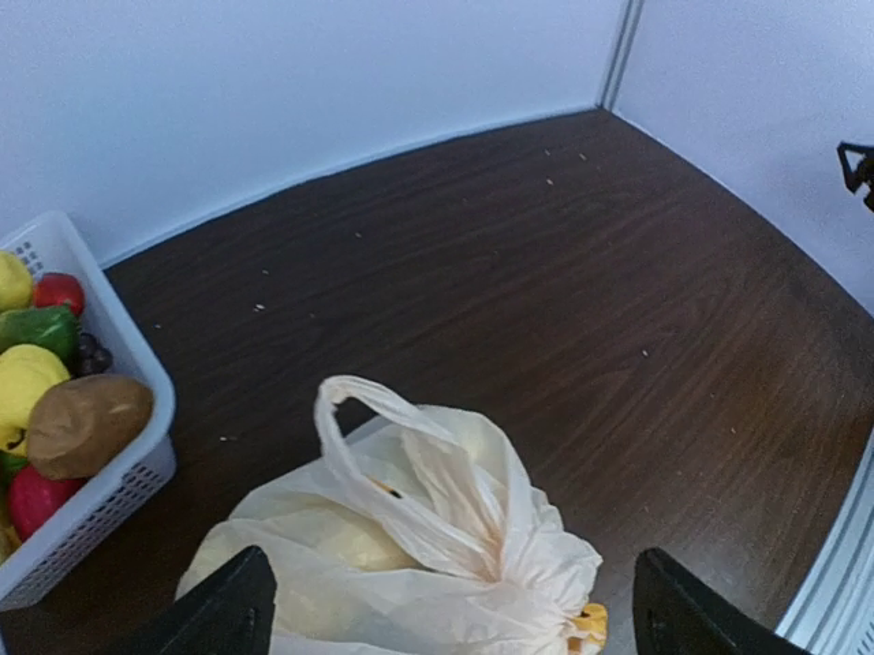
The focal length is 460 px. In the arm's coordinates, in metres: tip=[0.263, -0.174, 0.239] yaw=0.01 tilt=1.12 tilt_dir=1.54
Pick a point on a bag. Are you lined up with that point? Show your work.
Bag: at (414, 539)
Where the gripper would land if lowered straight down: (430, 622)
Gap right in the image ≈ -0.010 m
Gap up in the image ≈ 0.041 m
Image right, in the arm's axes = (cos(yaw), sin(yaw)) = (cos(0.01), sin(0.01)) = (1.000, 0.010)
Image up, in the arm's axes = (-sin(yaw), cos(yaw)) = (-0.010, 1.000)
Move = gap right × image right + gap up × image up = -0.010 × (1.000, 0.010) + 0.041 × (-0.010, 1.000) = (-0.010, 0.041) m
Target = tip + move = (0.263, -0.174) + (-0.010, 0.041) = (0.253, -0.133) m
Length of the move = √((-0.010)² + 0.041²) = 0.042 m
Lined up (within 0.02 m)? 0.042 ≥ 0.02, so no
